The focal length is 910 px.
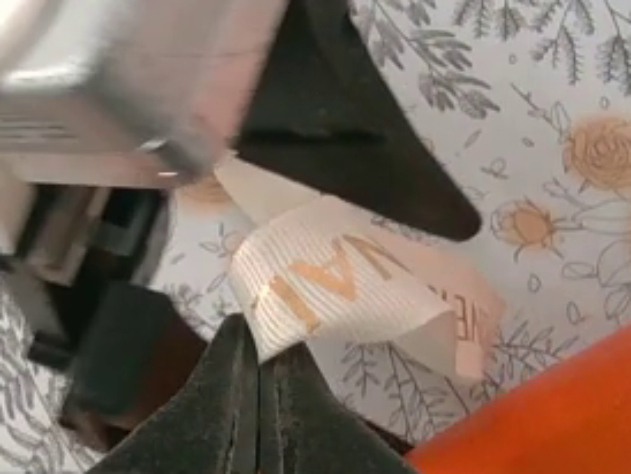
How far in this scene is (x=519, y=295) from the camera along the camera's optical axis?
30.0cm

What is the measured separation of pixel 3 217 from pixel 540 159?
0.22 meters

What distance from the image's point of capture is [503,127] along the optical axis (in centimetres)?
32.7

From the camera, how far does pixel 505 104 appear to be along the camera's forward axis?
33.0cm

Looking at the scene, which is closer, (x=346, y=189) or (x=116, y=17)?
(x=116, y=17)

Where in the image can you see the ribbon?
(362, 284)

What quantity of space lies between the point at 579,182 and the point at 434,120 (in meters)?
0.06

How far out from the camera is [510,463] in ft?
0.68

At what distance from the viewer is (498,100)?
0.33 m

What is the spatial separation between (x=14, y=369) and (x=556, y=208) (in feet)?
0.67

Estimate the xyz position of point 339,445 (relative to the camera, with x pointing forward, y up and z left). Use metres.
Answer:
(0.092, -0.021, -0.002)

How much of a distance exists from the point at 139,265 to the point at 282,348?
0.269 ft

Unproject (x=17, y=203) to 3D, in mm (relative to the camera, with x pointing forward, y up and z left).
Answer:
(145, 5, 48)

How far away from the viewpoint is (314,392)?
4.31 inches

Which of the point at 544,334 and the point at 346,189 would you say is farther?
the point at 544,334

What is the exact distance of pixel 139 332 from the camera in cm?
14.7

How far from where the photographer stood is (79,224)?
0.16m
